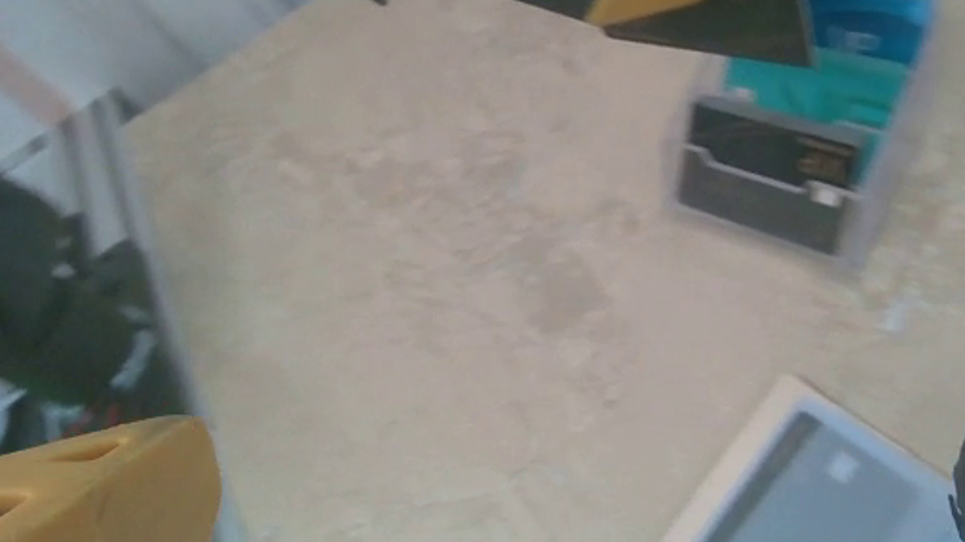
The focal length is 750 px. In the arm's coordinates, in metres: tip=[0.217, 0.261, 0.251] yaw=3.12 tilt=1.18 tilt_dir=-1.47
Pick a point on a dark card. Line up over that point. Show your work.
Dark card: at (741, 4)
Going straight down, the gripper lands: below the image
Gap right in the image ~ 0.031 m
Gap up in the image ~ 0.163 m
Image right, in the arm's axes = (cos(yaw), sin(yaw)) = (cos(3.12), sin(3.12)) = (-1.000, 0.022)
Image up, in the arm's axes = (-sin(yaw), cos(yaw)) = (-0.022, -1.000)
Move = gap right * image right + gap up * image up = 0.031 * (-1.000, 0.022) + 0.163 * (-0.022, -1.000) = (-0.035, -0.162) m
Target = tip + move = (0.217, 0.261) + (-0.035, -0.162) = (0.182, 0.099) m
Distance to move = sqrt((-0.035)**2 + (-0.162)**2) = 0.166 m
Lined up to begin with (within 0.02 m)? 0.166 >= 0.02, so no
